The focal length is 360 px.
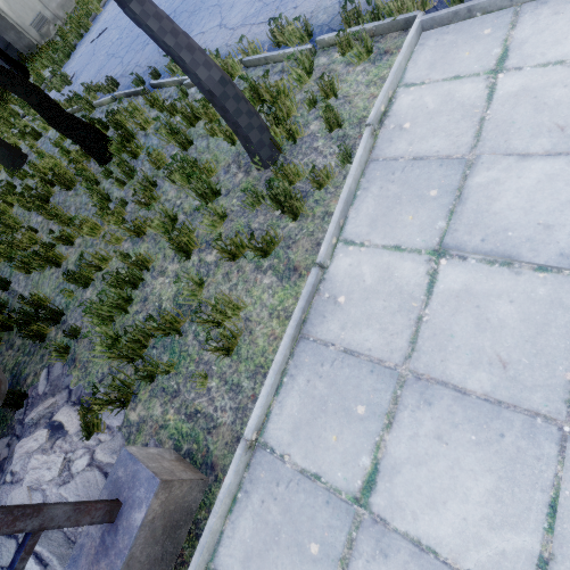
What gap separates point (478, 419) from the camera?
8.14 feet

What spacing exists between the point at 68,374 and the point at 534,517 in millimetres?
5302

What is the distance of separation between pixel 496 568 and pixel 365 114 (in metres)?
4.09

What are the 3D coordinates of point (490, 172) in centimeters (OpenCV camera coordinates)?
(174, -96, 306)

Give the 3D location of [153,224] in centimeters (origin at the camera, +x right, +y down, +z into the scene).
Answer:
(-185, -86, 502)

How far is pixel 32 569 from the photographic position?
3.64 meters

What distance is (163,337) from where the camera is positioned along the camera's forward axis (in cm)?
441

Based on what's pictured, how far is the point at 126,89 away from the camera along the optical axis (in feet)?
28.7

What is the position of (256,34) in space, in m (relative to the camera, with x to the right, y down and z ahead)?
(-0.52, -4.55, 6.35)

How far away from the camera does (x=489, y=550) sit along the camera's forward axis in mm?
2218

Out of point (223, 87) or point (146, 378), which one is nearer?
point (223, 87)

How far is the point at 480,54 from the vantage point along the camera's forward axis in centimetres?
362

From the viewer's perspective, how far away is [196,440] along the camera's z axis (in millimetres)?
3574

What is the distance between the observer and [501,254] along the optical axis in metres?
2.75

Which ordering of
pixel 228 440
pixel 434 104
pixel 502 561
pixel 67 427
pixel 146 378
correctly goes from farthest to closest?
pixel 67 427 → pixel 146 378 → pixel 434 104 → pixel 228 440 → pixel 502 561

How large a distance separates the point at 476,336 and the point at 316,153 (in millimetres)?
2730

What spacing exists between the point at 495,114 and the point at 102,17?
1645 centimetres

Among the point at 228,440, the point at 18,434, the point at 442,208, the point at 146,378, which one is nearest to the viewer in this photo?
the point at 442,208

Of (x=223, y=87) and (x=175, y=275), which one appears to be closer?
(x=223, y=87)

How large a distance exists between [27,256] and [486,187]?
7.38 m

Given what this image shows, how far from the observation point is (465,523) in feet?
7.60

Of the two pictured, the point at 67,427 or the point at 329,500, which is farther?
the point at 67,427

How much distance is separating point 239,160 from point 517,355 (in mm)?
4043
